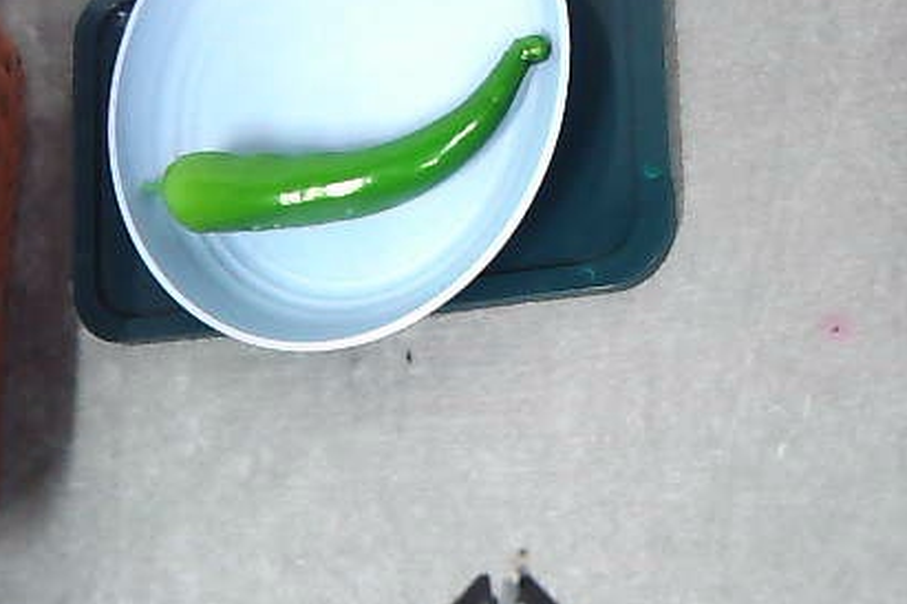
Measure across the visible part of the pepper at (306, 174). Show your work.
True size ≈ 13.8 cm
Edge pixels: (176, 220), (509, 104)
Size in the image = √((509 - 176)² + (220 - 104)²) = 353 px
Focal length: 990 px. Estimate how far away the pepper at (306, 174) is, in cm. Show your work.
Distance = focal length · true size / size in the image = 990 · 13.8 / 353 = 38.7 cm
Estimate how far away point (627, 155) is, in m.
0.361
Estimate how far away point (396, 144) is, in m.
0.365
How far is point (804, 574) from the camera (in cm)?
33.2
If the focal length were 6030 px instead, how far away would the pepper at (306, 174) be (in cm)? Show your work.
Distance = focal length · true size / size in the image = 6030 · 13.8 / 353 = 235.7 cm
